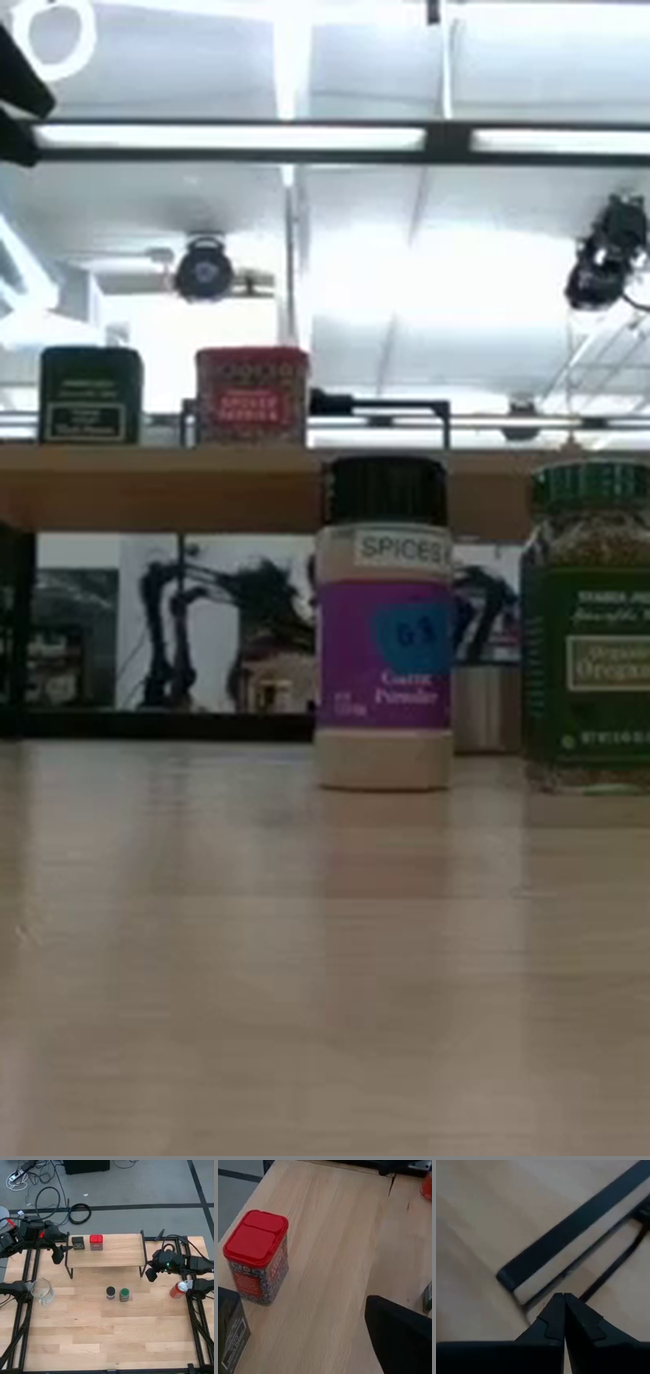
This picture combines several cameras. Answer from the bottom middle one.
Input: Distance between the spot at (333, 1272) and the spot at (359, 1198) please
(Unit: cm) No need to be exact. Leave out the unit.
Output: 14
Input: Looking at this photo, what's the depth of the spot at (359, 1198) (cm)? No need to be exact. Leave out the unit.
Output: 42
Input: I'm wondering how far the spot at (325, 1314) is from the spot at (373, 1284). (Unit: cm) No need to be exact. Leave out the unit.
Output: 23
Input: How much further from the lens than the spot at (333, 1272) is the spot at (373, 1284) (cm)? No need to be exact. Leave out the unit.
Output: 18
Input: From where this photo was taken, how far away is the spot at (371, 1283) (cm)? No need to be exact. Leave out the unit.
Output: 52
